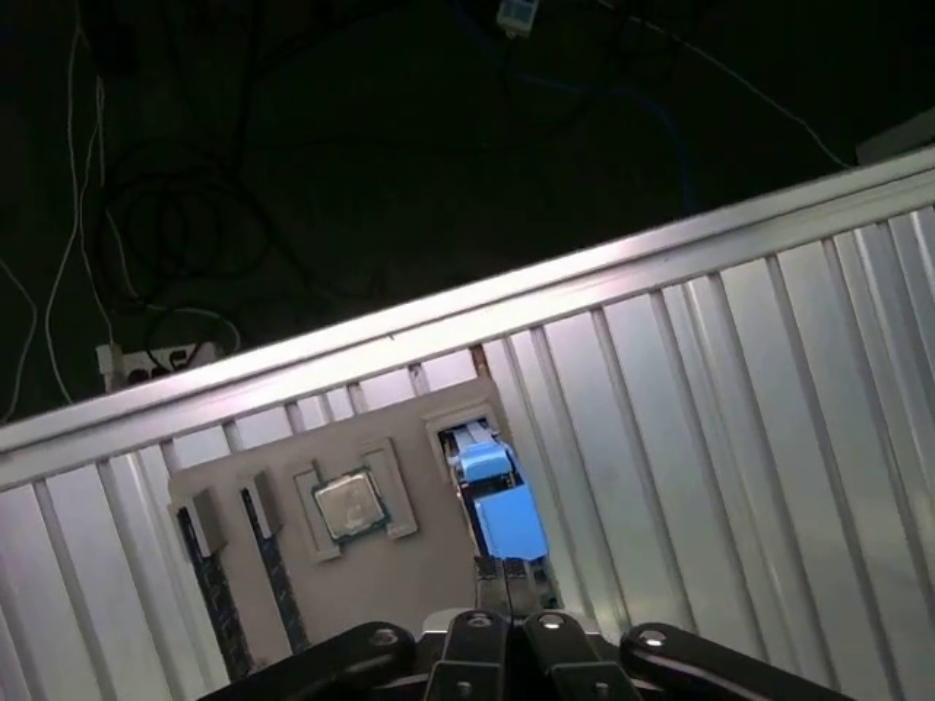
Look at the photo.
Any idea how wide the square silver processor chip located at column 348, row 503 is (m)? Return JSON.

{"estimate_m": 0.032}

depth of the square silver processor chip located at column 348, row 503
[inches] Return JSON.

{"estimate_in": 13.3}

